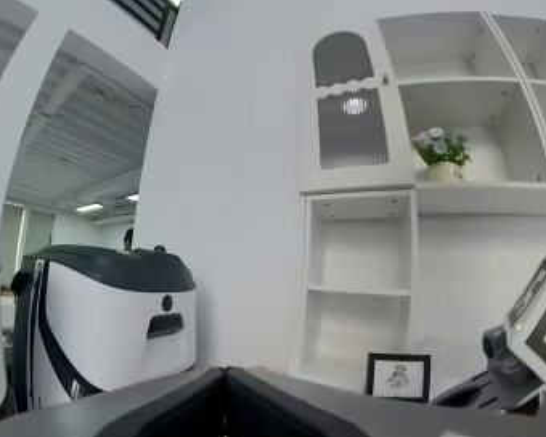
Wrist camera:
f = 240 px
### I'd like the distance from the camera to pixel (x=358, y=330). Round it. Reply in plain English.
The camera sees pixel (x=358, y=330) at a depth of 0.8 m.

### what depth is pixel (x=16, y=183) at
Round it. Reply in plain English.
Seen from the camera, pixel (x=16, y=183) lies at a depth of 3.2 m.

### Find the distance between pixel (x=93, y=65) and the camera. Round it. Reply in plain English.
The estimated depth of pixel (x=93, y=65) from the camera is 1.3 m.

### Which of pixel (x=199, y=100) and pixel (x=294, y=155) is at the greater distance from the camera? Reply in plain English.
Between pixel (x=199, y=100) and pixel (x=294, y=155), the object deeper in the scene is pixel (x=199, y=100).

### What distance separates pixel (x=69, y=354) from the camera? Round it. Reply in plain English.
The camera is separated from pixel (x=69, y=354) by 0.4 m.

### camera to pixel (x=199, y=159) distance pls
Round it. Reply in plain English.
The scene depth at pixel (x=199, y=159) is 1.3 m.

